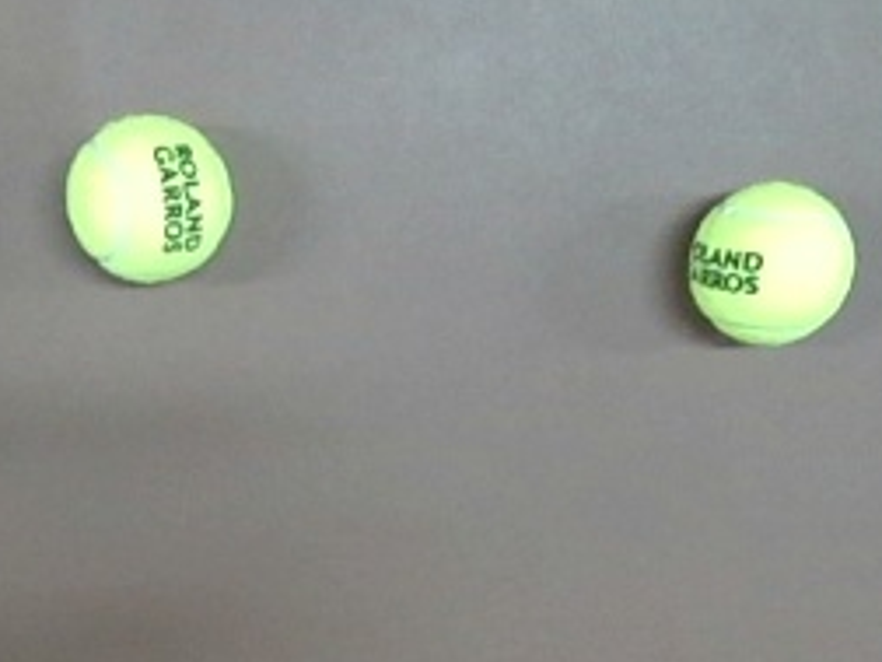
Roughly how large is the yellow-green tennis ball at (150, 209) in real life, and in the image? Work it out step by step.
Real size ≈ 6.6 cm
Endpoints: (150, 117), (150, 281)
Size in pixels = 281 - 117 = 164 px
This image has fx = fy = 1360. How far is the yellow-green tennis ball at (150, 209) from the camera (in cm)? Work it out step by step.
Distance = focal length · real size / size in pixels = 1360 · 6.6 / 164 = 54.7 cm
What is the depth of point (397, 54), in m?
0.586
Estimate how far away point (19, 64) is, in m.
0.588
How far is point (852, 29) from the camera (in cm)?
58.2
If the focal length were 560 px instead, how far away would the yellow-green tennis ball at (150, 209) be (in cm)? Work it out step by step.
Distance = focal length · real size / size in pixels = 560 · 6.6 / 164 = 22.5 cm
